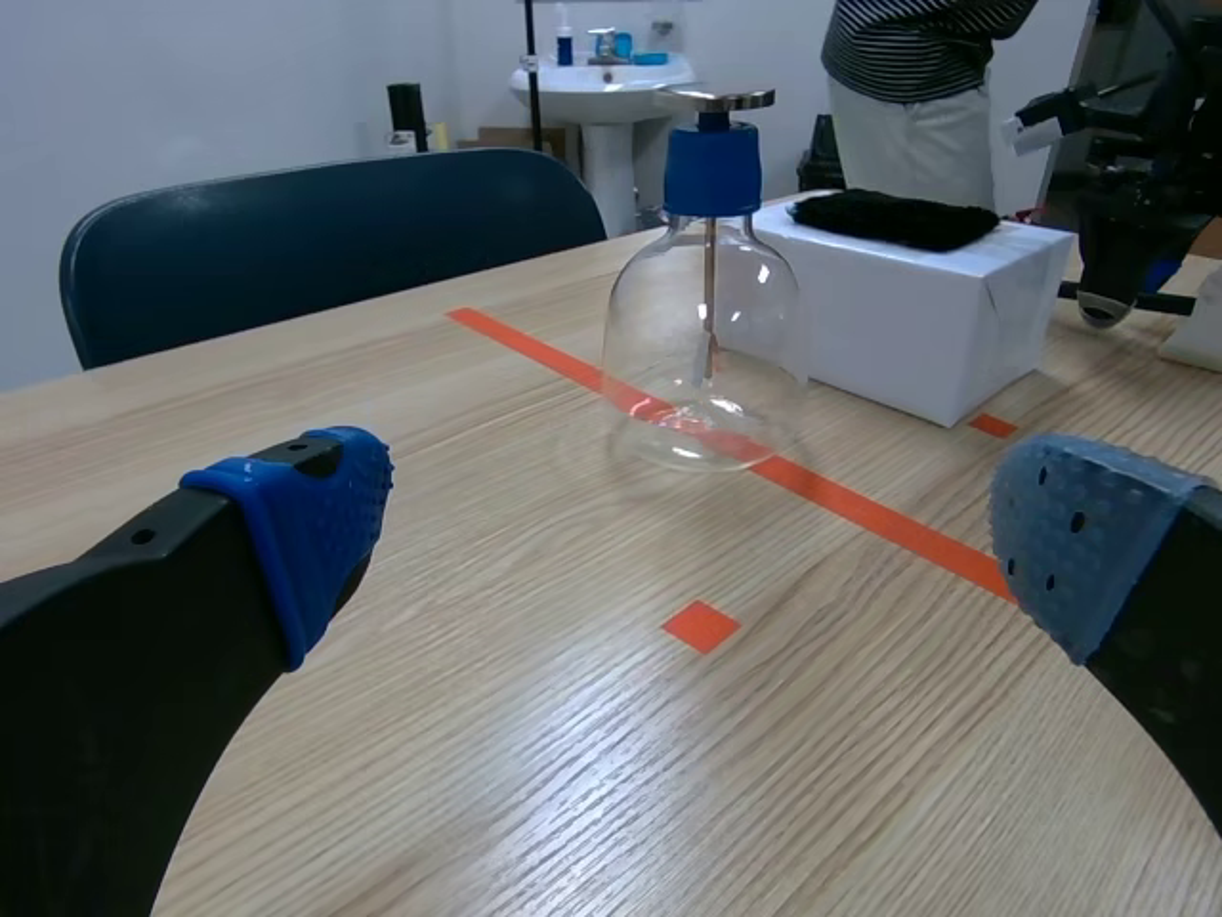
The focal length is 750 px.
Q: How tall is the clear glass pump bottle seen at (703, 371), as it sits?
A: Roughly 0.137 metres
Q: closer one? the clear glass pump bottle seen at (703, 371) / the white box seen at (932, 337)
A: The clear glass pump bottle
